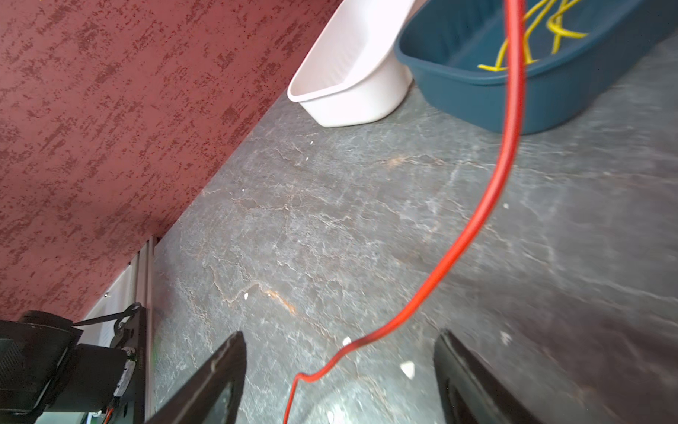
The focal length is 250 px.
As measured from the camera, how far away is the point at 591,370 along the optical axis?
0.121 metres

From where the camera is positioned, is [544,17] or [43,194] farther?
[43,194]

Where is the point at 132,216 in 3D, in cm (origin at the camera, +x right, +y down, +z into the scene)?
(-44.3, 0.8, 53.3)

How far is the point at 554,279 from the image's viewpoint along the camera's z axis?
5.65 inches

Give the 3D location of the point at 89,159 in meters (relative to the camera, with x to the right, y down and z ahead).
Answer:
(-0.466, -0.092, 0.460)

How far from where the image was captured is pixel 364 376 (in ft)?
0.577

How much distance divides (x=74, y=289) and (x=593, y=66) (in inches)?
32.84

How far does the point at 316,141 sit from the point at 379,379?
286mm

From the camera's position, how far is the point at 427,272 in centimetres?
18.5

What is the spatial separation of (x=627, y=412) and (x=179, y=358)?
370 millimetres

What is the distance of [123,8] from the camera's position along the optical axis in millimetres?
410

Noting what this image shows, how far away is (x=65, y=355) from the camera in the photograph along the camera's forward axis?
258mm

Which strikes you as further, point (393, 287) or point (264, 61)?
point (264, 61)

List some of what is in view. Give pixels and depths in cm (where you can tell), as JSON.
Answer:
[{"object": "cable", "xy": [483, 215]}, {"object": "white bin", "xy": [351, 63], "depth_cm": 40.6}, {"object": "blue bin", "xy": [486, 91], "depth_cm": 16.3}]

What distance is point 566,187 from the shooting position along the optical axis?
16.1 cm

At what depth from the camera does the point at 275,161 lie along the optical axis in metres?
0.405

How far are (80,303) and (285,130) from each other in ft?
1.886

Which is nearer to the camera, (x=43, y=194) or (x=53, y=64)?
(x=53, y=64)
